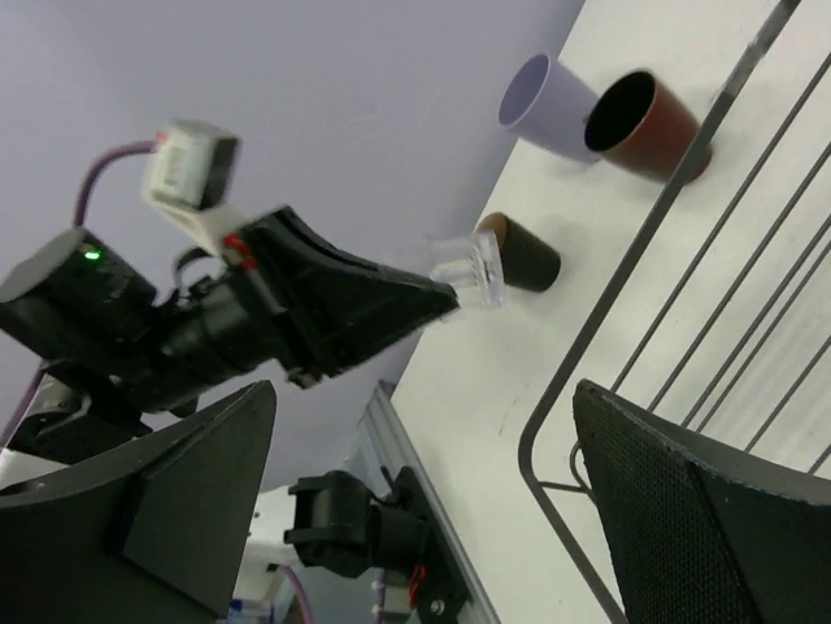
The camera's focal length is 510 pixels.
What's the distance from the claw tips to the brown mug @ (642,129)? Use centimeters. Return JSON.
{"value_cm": 30.0}
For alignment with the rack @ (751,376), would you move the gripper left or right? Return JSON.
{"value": "right"}
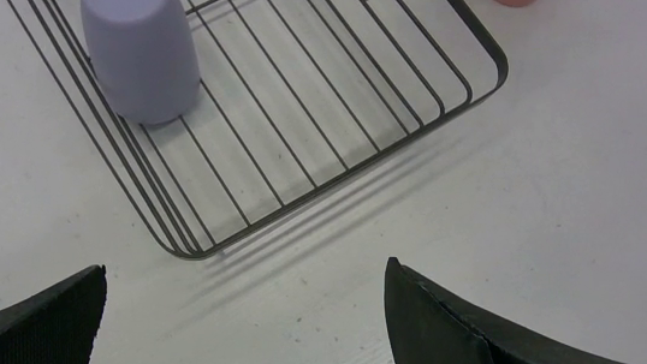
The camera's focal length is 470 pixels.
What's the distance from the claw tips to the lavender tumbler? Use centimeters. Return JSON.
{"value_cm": 20.1}
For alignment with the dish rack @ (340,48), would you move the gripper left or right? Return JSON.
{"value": "right"}
